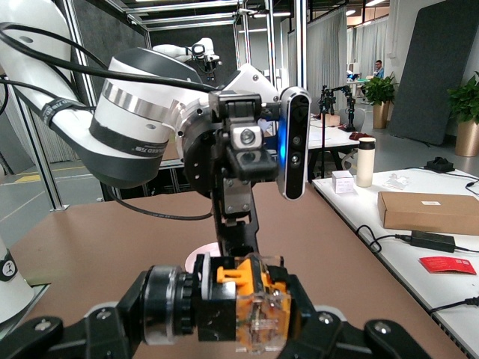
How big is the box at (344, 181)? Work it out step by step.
Physical span ≈ 8.8 cm
Edges: (332, 182), (353, 181)
Span in pixels = √((353 - 332)² + (182 - 181)²) = 21 px
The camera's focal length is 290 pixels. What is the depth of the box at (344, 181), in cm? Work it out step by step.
Distance from the camera = focal length · physical span / span in pixels = 290 · 8.8 / 21 = 121.5 cm
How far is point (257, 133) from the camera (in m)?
0.21
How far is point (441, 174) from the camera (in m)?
1.33
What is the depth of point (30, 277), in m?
0.85
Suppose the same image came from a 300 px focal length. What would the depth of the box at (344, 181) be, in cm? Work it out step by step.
Distance from the camera = focal length · physical span / span in pixels = 300 · 8.8 / 21 = 125.7 cm
